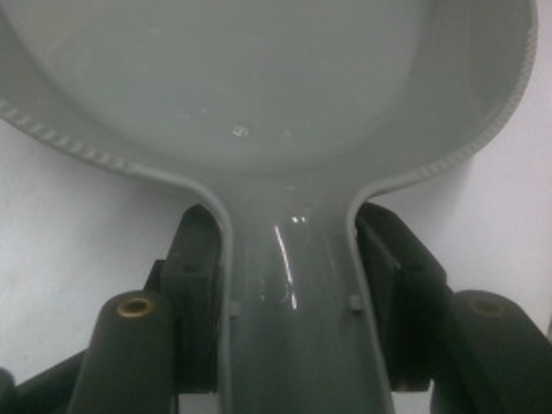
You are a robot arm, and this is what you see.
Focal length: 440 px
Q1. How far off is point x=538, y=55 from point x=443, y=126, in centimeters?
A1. The direct distance between point x=443, y=126 and point x=538, y=55 works out to 10.1 cm.

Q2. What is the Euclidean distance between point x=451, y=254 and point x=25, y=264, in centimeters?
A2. distance from point x=451, y=254 to point x=25, y=264 is roughly 12.2 cm

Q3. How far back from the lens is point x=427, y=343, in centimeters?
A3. The camera is separated from point x=427, y=343 by 7.6 cm.

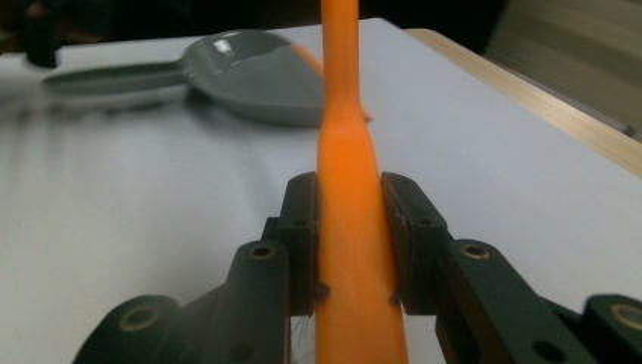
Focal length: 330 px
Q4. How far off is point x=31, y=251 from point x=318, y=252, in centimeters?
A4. The direct distance between point x=318, y=252 and point x=31, y=251 works out to 19.8 cm.

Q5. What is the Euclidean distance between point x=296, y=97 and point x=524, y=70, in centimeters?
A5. distance from point x=296, y=97 to point x=524, y=70 is roughly 140.7 cm

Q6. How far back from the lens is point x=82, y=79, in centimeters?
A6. The camera is separated from point x=82, y=79 by 25.7 cm.

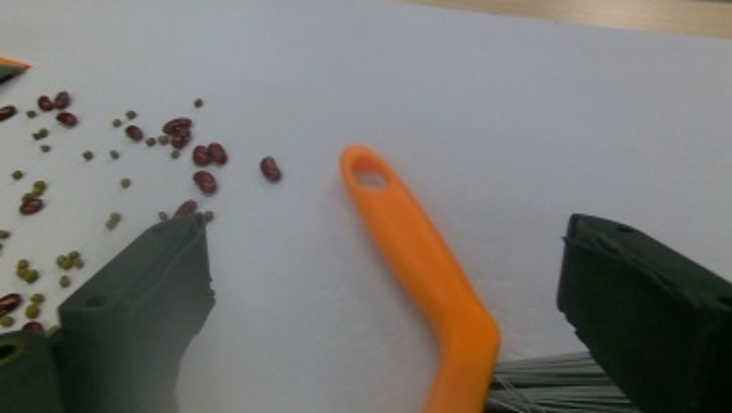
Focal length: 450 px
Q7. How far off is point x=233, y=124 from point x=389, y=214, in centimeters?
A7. The direct distance between point x=389, y=214 and point x=233, y=124 works out to 12.0 cm.

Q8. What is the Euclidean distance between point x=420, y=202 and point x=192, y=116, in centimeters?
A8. distance from point x=420, y=202 to point x=192, y=116 is roughly 14.8 cm

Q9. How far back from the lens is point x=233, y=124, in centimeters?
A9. The camera is separated from point x=233, y=124 by 25.2 cm.

